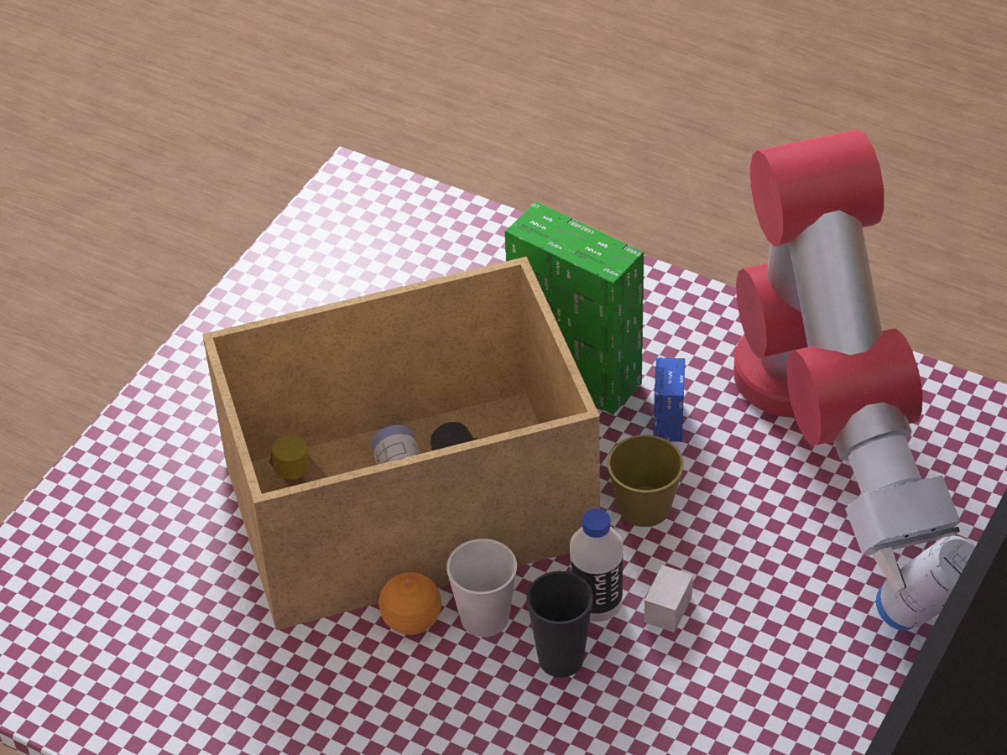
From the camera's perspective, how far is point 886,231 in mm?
4334

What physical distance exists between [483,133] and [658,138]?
0.344 metres

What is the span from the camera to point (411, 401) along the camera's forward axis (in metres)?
2.747

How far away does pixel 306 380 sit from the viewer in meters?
2.668

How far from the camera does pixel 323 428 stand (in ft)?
8.970

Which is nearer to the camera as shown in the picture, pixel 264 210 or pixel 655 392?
pixel 655 392

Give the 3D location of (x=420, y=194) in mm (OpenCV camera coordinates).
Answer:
(-110, -242, 3051)

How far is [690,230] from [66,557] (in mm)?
1965

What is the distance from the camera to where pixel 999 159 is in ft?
14.632

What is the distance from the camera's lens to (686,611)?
256.9 centimetres

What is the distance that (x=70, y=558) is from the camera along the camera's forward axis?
2.649 meters

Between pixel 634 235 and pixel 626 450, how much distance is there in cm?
173.8

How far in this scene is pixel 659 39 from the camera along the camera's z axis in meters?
4.742

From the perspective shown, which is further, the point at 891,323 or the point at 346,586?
the point at 891,323

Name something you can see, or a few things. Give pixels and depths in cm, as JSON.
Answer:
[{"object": "bottle", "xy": [599, 563], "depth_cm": 248.9}, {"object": "cylinder", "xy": [290, 457], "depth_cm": 260.6}]

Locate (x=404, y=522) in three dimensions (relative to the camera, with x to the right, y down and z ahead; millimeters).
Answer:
(-108, 157, 2503)

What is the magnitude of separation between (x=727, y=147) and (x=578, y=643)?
2.198 meters

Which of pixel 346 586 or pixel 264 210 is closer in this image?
pixel 346 586
